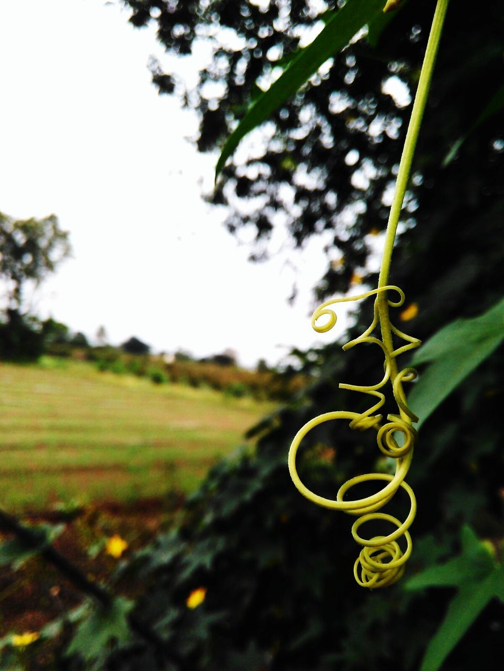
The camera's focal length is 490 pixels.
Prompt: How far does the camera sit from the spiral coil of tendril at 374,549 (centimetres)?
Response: Looks like 14.4 cm.

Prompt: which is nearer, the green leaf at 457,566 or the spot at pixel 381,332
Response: It's the spot at pixel 381,332.

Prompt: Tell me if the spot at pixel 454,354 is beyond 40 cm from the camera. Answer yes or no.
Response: No.

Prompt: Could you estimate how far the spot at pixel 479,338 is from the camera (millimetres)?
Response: Estimated at 198 mm.

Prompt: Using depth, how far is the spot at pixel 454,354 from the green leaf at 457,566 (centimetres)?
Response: Approximately 13.9 cm.

